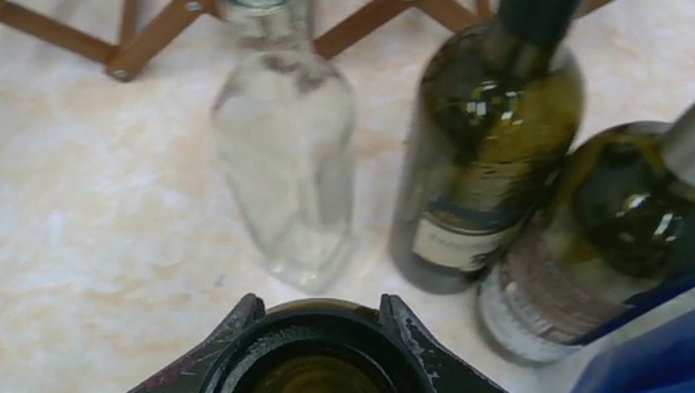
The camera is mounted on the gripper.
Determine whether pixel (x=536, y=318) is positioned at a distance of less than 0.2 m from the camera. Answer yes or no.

no

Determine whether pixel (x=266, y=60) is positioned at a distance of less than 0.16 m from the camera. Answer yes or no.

no

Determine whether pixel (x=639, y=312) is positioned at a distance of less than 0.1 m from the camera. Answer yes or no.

no

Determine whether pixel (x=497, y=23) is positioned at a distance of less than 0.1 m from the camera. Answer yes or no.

no

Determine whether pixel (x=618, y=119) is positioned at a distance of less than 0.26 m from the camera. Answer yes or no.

no

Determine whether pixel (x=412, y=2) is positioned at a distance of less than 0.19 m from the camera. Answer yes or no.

no

